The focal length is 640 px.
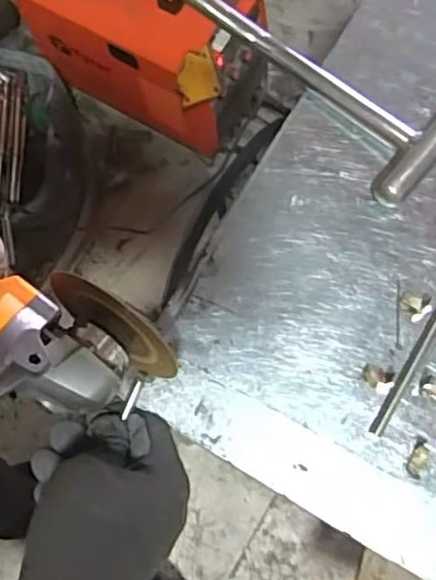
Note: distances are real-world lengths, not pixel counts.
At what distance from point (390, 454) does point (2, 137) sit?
3.783ft

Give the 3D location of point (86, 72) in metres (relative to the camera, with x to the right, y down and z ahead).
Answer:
(-0.279, -0.464, 1.353)

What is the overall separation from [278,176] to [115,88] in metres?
0.964

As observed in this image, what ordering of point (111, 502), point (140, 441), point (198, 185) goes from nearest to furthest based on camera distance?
point (111, 502) < point (140, 441) < point (198, 185)

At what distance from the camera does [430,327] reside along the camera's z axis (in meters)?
0.448

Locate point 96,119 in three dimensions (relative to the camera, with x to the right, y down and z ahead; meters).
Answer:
(-0.290, -0.409, 1.525)

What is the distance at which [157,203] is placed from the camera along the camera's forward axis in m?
1.431

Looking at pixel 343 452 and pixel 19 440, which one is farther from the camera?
pixel 19 440

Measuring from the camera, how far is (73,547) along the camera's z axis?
1.132ft

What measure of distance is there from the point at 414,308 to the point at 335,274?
0.201 ft

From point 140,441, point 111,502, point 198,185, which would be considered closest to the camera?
point 111,502

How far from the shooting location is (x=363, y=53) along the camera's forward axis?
1.708 ft

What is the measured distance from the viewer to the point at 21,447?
51.64 inches

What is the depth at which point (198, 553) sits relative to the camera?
4.145ft

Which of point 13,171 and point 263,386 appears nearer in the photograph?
point 263,386

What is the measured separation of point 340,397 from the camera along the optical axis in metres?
0.440

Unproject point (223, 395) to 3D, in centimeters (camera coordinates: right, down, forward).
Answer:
(0.4, 7.3, 44.4)

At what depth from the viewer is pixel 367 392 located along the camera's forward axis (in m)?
0.440

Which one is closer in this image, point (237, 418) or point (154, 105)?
point (237, 418)

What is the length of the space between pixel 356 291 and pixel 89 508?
0.234 metres

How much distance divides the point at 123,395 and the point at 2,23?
1.313 m

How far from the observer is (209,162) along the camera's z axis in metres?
1.459

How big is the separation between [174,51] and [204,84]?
0.086 metres
